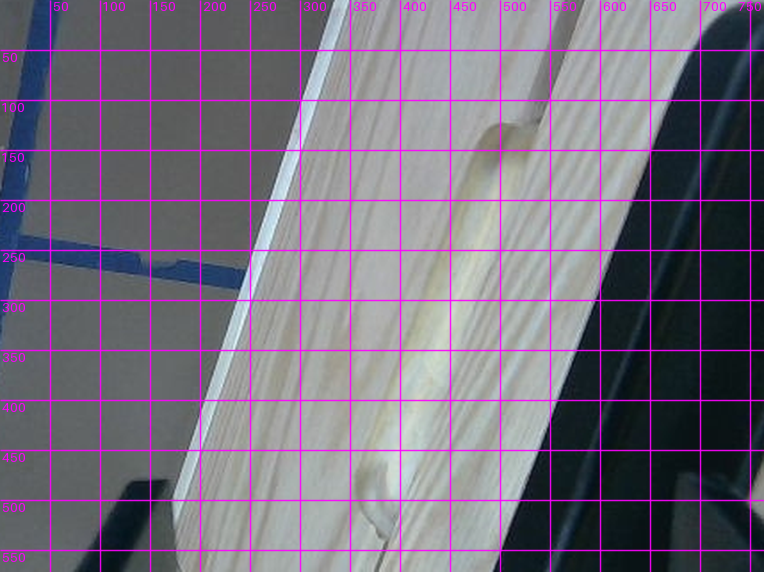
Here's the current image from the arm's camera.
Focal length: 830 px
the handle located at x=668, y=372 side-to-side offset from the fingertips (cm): right: 4
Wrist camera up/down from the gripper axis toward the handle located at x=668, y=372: up
